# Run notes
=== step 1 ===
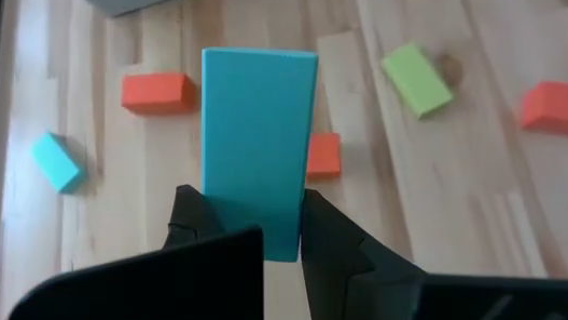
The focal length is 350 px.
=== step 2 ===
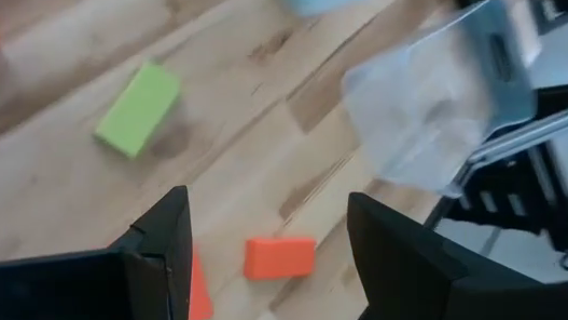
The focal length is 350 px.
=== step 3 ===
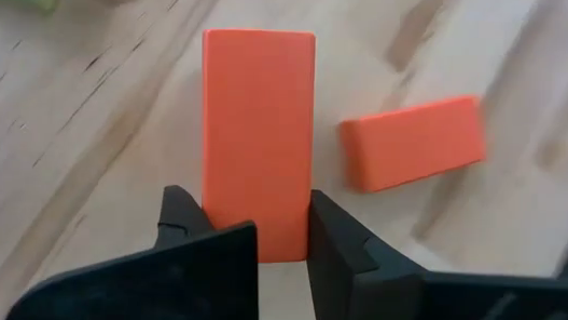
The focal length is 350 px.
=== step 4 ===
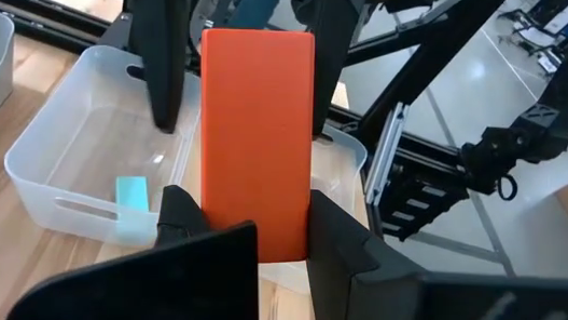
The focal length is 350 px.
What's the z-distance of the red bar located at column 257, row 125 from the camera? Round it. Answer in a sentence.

It's 9 cm away.

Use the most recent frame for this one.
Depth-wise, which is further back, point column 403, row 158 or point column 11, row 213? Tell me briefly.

Probably point column 403, row 158.

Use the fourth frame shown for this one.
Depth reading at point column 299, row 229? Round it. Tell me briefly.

Maybe 10 cm.

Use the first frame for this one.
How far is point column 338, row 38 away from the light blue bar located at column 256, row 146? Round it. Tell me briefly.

27 cm or so.

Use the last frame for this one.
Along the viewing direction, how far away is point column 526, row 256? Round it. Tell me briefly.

Somewhere near 210 cm.

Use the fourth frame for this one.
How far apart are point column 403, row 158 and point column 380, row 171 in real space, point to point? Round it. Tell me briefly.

Roughly 11 cm.

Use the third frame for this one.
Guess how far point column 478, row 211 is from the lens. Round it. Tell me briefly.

Estimated at 18 cm.

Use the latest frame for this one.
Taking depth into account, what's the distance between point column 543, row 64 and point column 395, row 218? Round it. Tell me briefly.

Roughly 426 cm.

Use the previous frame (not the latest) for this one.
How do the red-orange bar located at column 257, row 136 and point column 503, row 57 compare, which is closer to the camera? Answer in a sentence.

The nearer one is the red-orange bar located at column 257, row 136.

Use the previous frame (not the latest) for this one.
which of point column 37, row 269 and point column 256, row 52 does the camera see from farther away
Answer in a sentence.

Point column 37, row 269 is further away.

